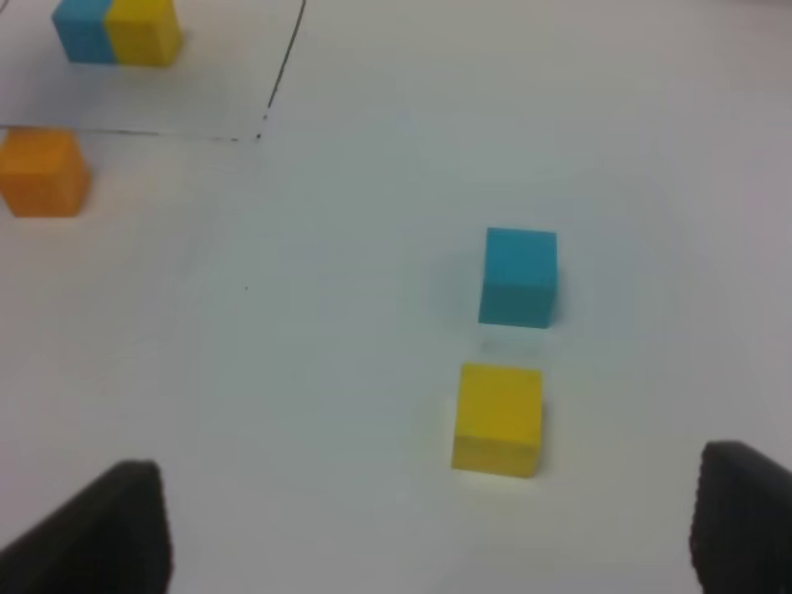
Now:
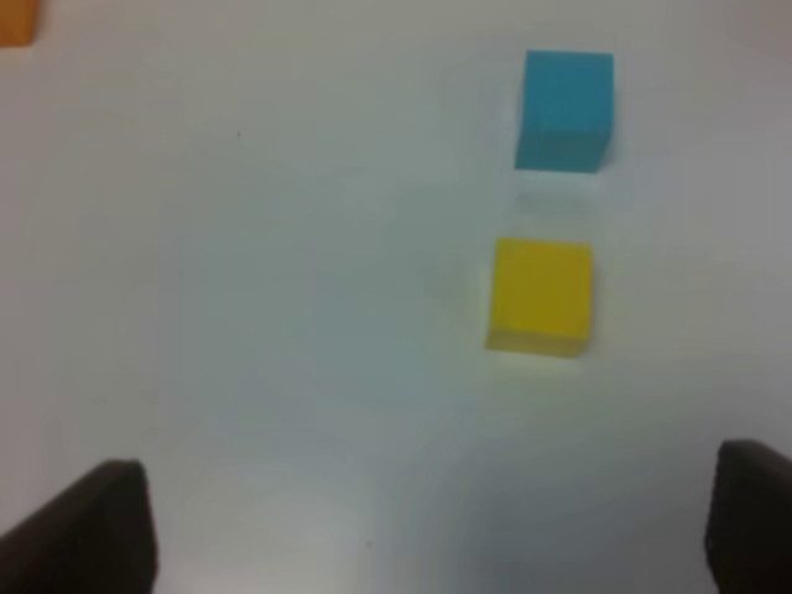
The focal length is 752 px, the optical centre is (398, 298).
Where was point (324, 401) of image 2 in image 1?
[301, 509]
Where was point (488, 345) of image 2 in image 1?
[452, 464]
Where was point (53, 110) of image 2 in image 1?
[88, 264]
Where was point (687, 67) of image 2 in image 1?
[619, 253]
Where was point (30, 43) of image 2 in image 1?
[75, 215]
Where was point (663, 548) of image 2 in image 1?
out of view
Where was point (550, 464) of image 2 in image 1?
[509, 573]
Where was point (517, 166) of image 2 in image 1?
[480, 321]
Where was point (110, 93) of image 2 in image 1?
[139, 253]
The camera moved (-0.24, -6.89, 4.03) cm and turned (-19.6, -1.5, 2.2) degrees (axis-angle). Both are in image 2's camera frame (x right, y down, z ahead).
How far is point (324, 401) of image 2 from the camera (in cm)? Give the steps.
Match in image 1: (301, 509)
Lens distortion: small
Corrected for the turn = (301, 509) rotated by (19.6, 1.5, -2.2) degrees = (327, 249)
Disparity in y = 249 - 401 = -152 px
Pixels from centre = 249 - 298 = -49 px
Depth = (focal length · move down - pixels from centre · move ahead) / disparity = (752 · (-6.89) - (-49) · 4.03) / (-152) = (-5181.28 - (-197.47)) / (-152) = -4983.81 / (-152) = 32.8 cm
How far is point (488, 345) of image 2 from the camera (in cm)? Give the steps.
Match in image 1: (452, 464)
Lens distortion: small
Corrected for the turn = (452, 464) rotated by (19.6, 1.5, -2.2) degrees = (472, 201)
Disparity in y = 201 - 345 = -144 px
Pixels from centre = 201 - 298 = -97 px
Depth = (focal length · move down - pixels from centre · move ahead) / disparity = (752 · (-6.89) - (-97) · 4.03) / (-144) = (-5181.28 - (-390.91)) / (-144) = -4790.37 / (-144) = 33.3 cm
